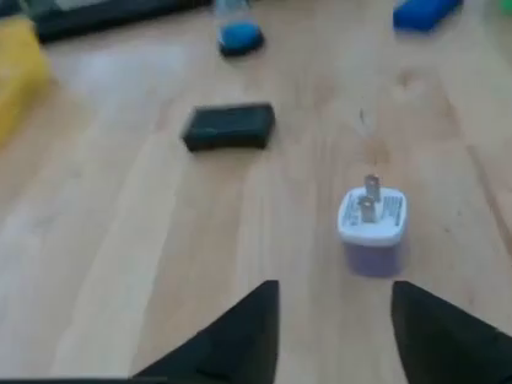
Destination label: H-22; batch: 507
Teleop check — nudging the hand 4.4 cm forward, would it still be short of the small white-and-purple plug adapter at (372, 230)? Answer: yes
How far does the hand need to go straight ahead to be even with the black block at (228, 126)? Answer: The black block at (228, 126): 18.8 cm.
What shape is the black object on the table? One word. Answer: Rectangular
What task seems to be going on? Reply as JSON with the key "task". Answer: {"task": "picking up a plug adapter"}
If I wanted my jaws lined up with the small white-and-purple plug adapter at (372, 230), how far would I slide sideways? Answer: It's 2.2 cm to the right.
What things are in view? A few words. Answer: Plug adapter, black block, blurry colored items, gripper fingers, wooden table
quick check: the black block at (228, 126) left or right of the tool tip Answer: Pretty sure it's left.
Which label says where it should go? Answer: The destination label is H-22.
